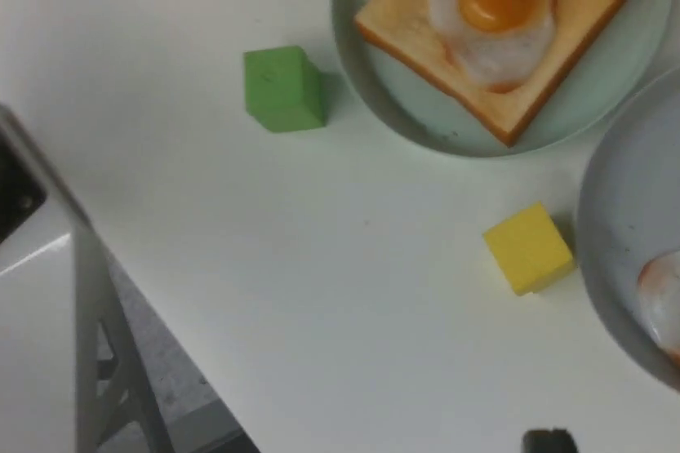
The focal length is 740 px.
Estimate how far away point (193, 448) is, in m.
0.68
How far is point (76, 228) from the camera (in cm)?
46.5
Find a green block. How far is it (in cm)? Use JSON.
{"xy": [282, 76], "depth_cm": 41.8}
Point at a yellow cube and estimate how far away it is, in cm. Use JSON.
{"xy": [530, 250], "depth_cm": 37.7}
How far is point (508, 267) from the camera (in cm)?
37.9
